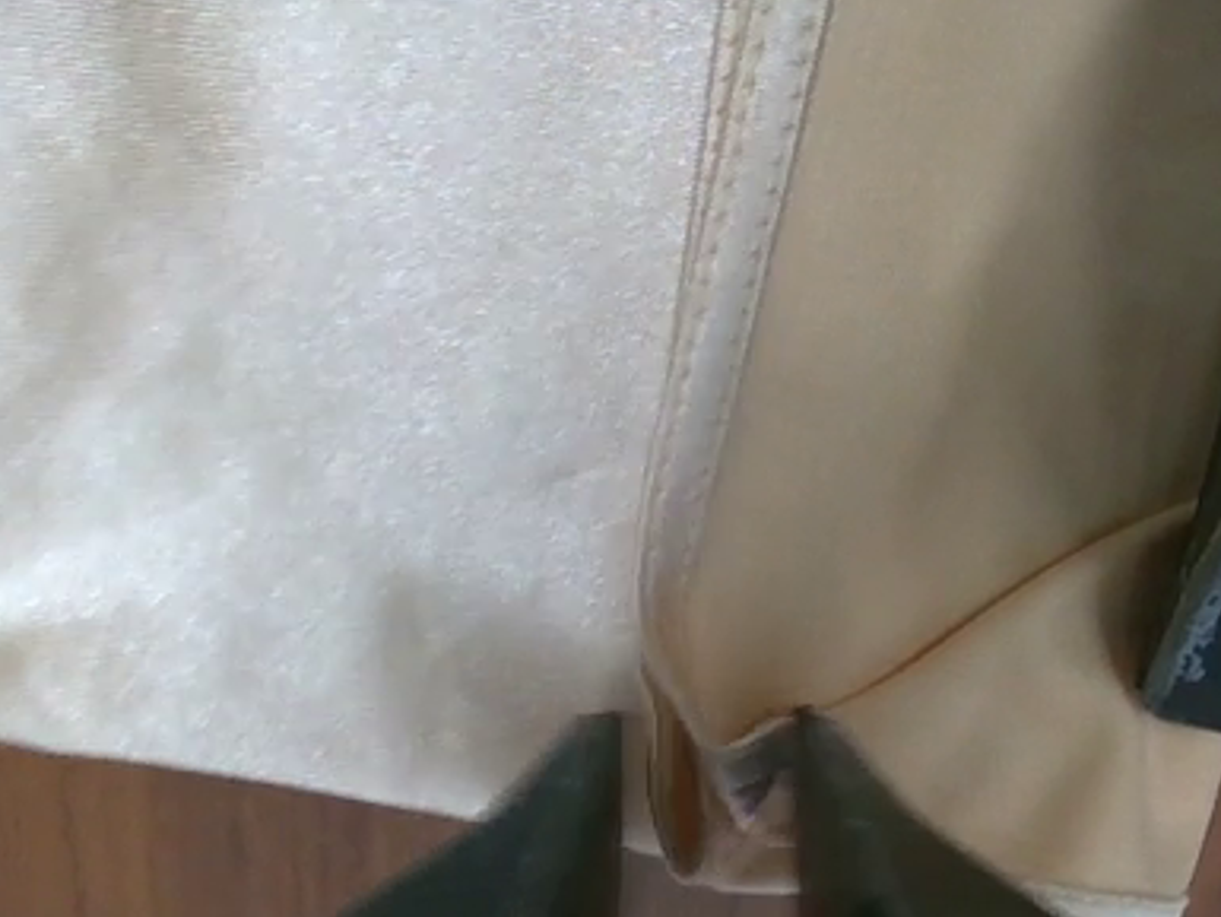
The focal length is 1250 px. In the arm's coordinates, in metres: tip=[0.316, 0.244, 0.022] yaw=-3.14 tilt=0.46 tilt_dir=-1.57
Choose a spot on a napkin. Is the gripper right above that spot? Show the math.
Napkin: at (724, 775)
Where the gripper would land: (705, 718)
Gap right in the picture ~ 0.003 m
Gap up in the picture ~ -0.008 m
Picture right, in the arm's axes = (cos(yaw), sin(yaw)) = (cos(-3.14), sin(-3.14)) = (-1.000, -0.002)
Picture up, in the arm's axes = (-sin(yaw), cos(yaw)) = (0.002, -1.000)
Move = gap right * picture right + gap up * picture up = 0.003 * (-1.000, -0.002) + (-0.008) * (0.002, -1.000) = (-0.003, 0.008) m
Goal = tip + move = (0.316, 0.244) + (-0.003, 0.008) = (0.313, 0.252) m
Length of the move = sqrt((-0.003)**2 + 0.008**2) = 0.009 m
Lined up (within 0.02 m)? 0.009 < 0.02, so yes
